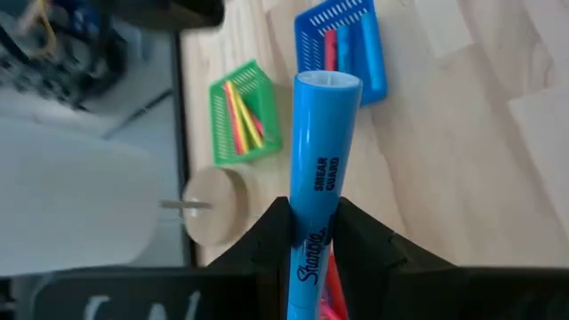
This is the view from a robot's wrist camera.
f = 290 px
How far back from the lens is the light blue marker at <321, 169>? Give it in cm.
8.4cm
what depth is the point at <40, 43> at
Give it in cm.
248.6cm
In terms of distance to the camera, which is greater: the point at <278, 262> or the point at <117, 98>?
the point at <117, 98>
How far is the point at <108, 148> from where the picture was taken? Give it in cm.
34.2cm
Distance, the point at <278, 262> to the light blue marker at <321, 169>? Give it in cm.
3.2cm
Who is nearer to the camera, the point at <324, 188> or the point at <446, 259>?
the point at <324, 188>
